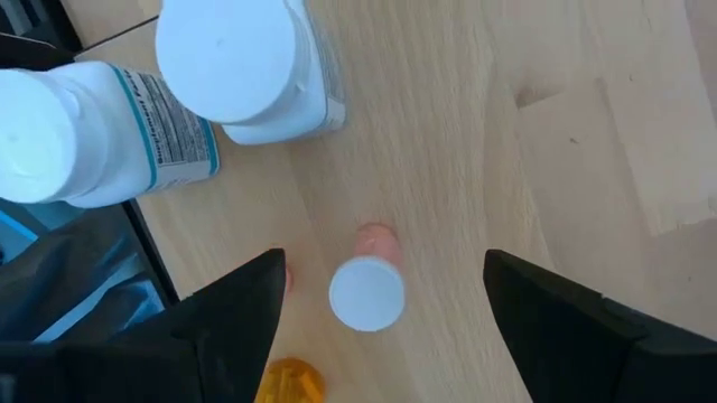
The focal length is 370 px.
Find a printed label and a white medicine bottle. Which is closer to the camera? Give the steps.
Printed label: pixel (177, 133), depth ≈ 15.3 cm
White medicine bottle: pixel (105, 143), depth ≈ 11.5 cm
Comparison: 11.5 < 15.3
Closer: white medicine bottle
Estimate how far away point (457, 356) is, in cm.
19.4
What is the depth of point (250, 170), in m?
0.187
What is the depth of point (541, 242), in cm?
17.8
